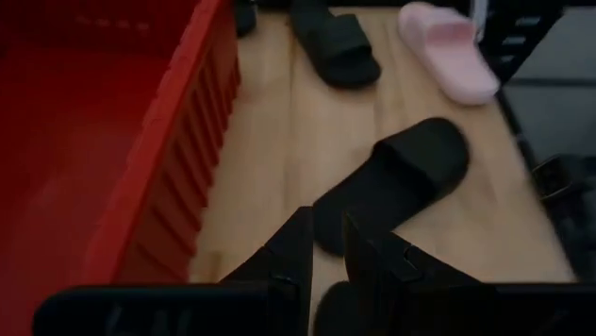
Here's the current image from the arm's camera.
**Question:** Say the depth of the surface at (308,159). Roughly is fine.
**Answer:** 42 cm

**Question:** Tell me the depth offset from the surface at (387,250) to the surface at (242,23). Roughly is fine.
**Answer:** 50 cm

**Question:** the camera and the surface at (221,191) less than 20 cm apart? (Y/N)
**Answer:** N

**Question:** What's the distance between the surface at (157,24) and the surface at (308,159)? Roughly is fine.
**Answer:** 30 cm

**Question:** What's the camera's distance to the surface at (157,24)? Roughly is fine.
**Answer:** 45 cm

**Question:** Where along the depth axis is the surface at (474,200), counting from the camera? Roughly is fine.
**Answer:** 39 cm

**Question:** Work out how far the surface at (92,175) is from the camera's viewpoint. Roughly is fine.
**Answer:** 39 cm

